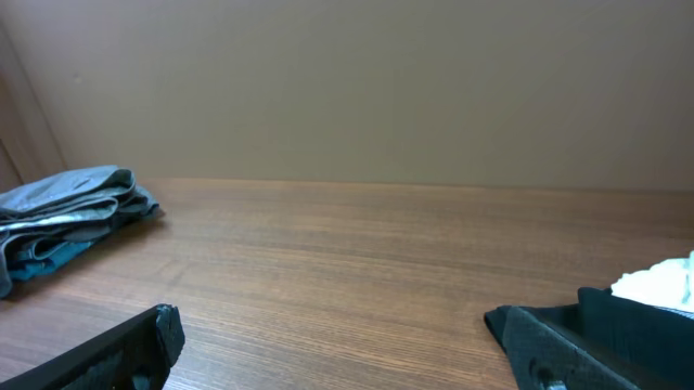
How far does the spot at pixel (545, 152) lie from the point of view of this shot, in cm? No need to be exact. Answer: I'd say 53 cm.
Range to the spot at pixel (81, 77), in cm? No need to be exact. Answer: I'd say 77 cm.
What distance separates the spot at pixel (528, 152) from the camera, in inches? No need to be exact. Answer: Around 21 in.
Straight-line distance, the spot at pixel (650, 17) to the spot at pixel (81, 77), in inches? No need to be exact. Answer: It's about 40 in.
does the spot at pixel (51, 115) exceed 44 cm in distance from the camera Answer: Yes.
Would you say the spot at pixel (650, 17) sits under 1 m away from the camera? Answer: Yes.
